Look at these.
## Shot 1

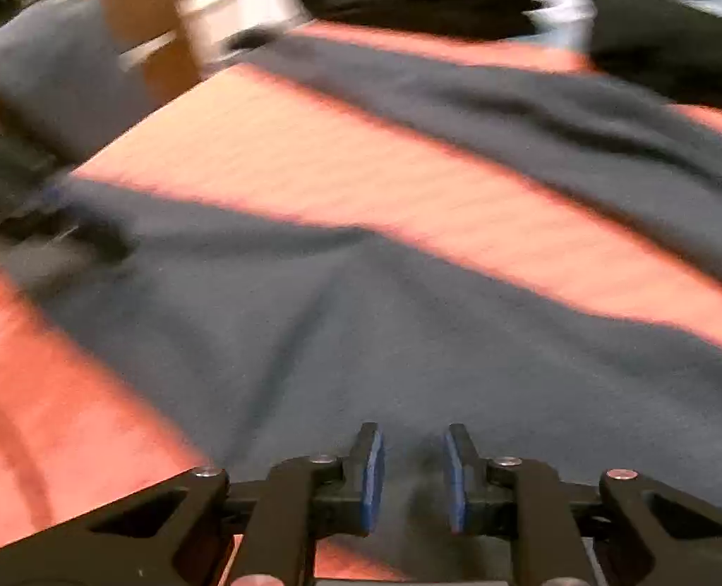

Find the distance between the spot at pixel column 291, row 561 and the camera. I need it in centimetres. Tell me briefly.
About 6.3 centimetres from the camera.

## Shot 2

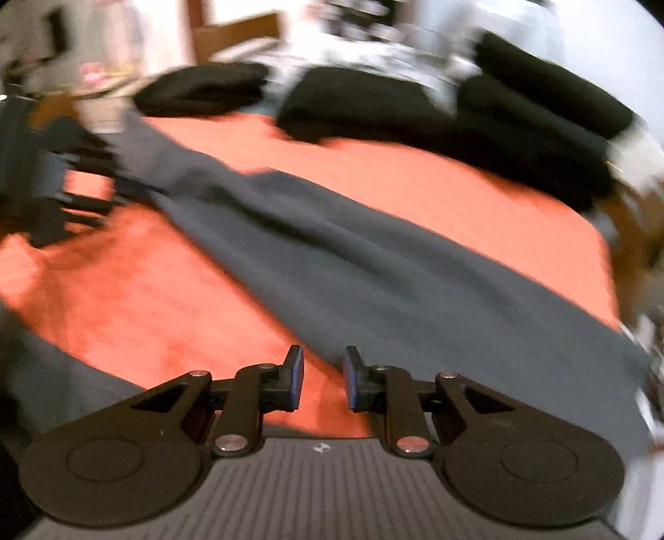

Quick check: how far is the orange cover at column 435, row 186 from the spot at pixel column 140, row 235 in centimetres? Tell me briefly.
It's about 33.6 centimetres.

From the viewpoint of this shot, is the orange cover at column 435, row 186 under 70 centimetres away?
Yes.

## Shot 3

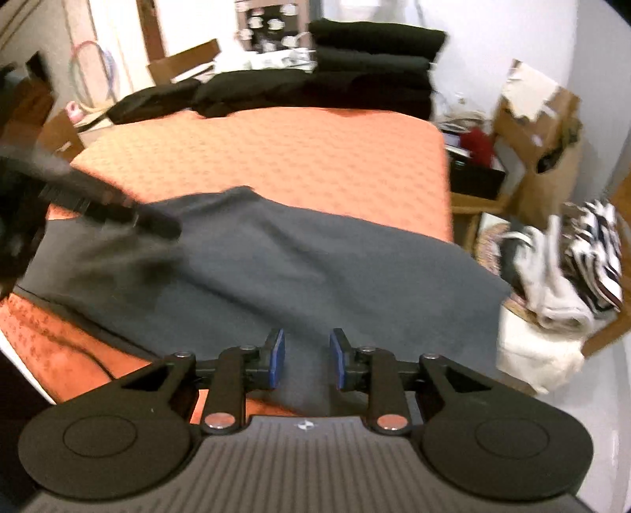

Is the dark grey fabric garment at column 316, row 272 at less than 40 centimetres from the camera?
Yes.

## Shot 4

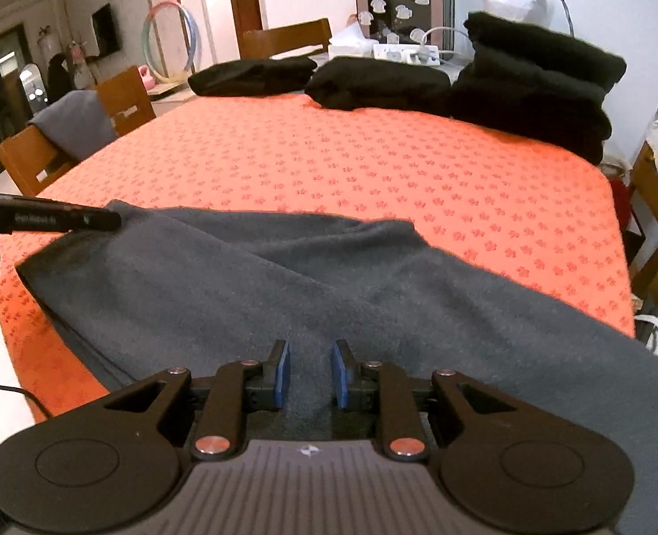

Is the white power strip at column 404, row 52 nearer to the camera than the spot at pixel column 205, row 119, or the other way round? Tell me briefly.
The spot at pixel column 205, row 119 is in front.

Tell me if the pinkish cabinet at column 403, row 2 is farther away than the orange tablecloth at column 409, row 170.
Yes.

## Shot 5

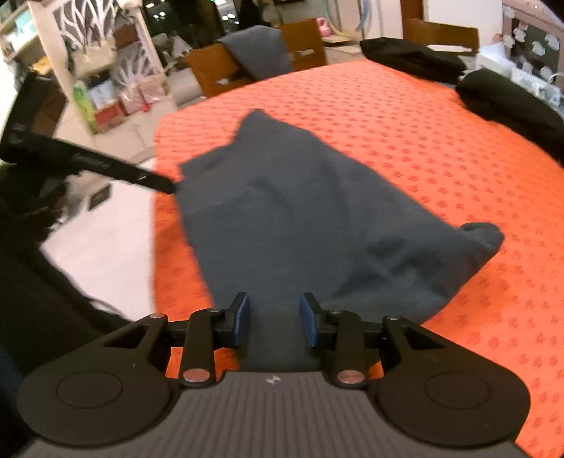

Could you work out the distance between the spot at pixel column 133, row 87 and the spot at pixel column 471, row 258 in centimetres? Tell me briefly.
That's roughly 252.4 centimetres.

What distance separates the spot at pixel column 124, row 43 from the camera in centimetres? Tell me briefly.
Roughly 156.2 centimetres from the viewpoint.

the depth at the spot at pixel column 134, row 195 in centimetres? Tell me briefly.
The spot at pixel column 134, row 195 sits about 186.5 centimetres away.

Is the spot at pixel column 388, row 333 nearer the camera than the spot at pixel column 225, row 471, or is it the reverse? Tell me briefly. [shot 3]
The spot at pixel column 225, row 471.

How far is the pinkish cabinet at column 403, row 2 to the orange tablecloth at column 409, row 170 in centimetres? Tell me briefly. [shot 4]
Approximately 78.7 centimetres.

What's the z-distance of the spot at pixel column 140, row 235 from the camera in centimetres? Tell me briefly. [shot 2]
It's roughly 28.6 centimetres from the lens.

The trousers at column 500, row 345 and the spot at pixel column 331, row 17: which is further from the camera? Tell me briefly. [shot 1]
The spot at pixel column 331, row 17 is the farther one.

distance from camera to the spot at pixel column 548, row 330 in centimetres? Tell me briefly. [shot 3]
About 53.1 centimetres.

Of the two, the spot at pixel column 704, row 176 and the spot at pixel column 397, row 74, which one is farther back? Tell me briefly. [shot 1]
I'd go with the spot at pixel column 397, row 74.

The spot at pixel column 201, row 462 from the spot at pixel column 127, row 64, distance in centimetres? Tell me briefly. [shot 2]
My estimate is 343.2 centimetres.

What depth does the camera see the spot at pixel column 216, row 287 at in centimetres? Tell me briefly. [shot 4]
Depth: 20.0 centimetres.

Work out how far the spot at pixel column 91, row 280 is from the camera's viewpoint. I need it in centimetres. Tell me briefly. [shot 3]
It's 25.4 centimetres away.

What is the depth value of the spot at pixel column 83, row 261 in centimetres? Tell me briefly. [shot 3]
Maybe 26.9 centimetres.

